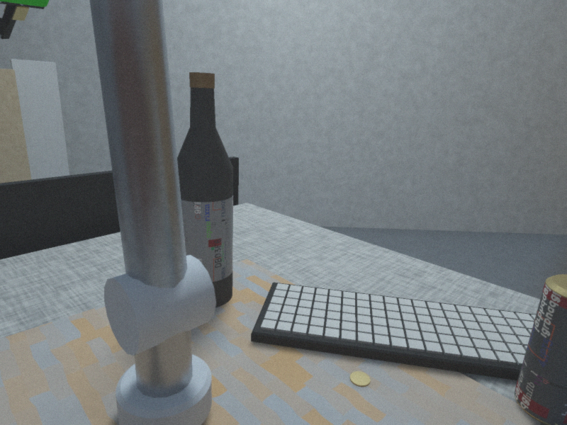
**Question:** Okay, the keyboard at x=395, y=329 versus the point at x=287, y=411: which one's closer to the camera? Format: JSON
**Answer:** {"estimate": "point at x=287, y=411"}

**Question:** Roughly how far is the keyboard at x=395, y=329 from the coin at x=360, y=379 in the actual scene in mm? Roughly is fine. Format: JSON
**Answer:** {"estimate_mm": 89}

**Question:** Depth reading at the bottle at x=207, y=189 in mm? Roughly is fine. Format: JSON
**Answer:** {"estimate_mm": 468}

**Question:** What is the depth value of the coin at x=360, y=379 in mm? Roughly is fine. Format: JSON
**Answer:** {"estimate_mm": 400}

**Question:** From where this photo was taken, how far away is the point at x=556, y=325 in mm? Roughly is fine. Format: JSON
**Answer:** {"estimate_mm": 333}

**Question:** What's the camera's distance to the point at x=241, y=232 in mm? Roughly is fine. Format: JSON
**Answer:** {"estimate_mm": 803}

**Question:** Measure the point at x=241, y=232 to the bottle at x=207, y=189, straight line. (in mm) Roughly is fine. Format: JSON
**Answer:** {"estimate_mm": 342}

